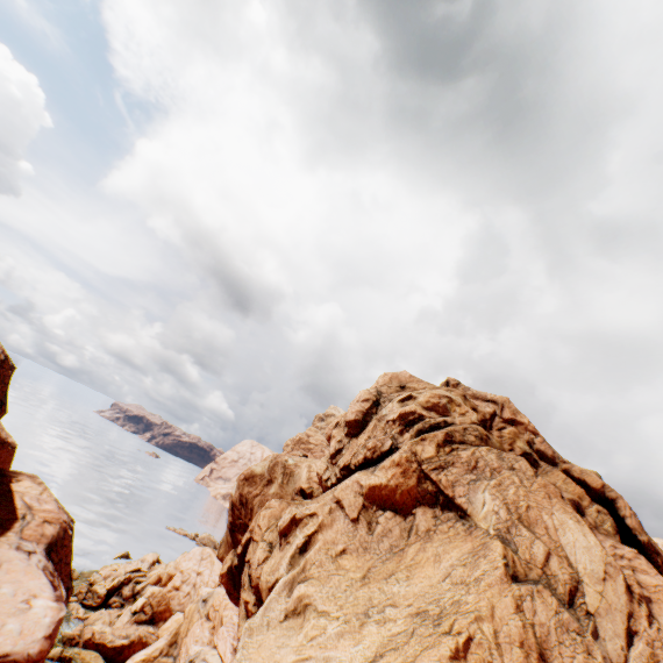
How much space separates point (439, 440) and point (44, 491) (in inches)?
1189

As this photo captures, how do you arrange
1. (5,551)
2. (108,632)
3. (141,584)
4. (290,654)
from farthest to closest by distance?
(141,584) > (108,632) > (5,551) > (290,654)

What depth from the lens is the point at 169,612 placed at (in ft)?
142

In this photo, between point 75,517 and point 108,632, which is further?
point 75,517

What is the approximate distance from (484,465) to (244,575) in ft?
58.6

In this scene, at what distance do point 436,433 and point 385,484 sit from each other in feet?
17.4

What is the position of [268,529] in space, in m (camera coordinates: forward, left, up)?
(26.13, 4.48, -14.35)

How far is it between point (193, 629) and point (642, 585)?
36.1 meters

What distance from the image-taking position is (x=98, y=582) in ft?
149

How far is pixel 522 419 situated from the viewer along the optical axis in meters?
32.4

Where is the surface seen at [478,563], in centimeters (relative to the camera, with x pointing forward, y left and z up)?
(1948, -778, -1242)

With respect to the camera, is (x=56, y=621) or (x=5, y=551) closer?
(x=56, y=621)

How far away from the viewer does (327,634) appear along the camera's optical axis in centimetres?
1713

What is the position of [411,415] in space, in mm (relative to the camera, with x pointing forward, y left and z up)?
(27436, -5908, -6494)

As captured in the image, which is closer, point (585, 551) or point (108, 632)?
point (585, 551)

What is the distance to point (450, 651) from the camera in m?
15.8

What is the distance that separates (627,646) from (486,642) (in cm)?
921

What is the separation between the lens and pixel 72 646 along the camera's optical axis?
36.3 m

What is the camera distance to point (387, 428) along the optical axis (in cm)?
2744

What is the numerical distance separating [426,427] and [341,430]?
22.8 feet

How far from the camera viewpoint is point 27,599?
2012 cm

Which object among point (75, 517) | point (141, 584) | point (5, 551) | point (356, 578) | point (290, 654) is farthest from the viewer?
point (75, 517)

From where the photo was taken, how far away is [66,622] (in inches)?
1556
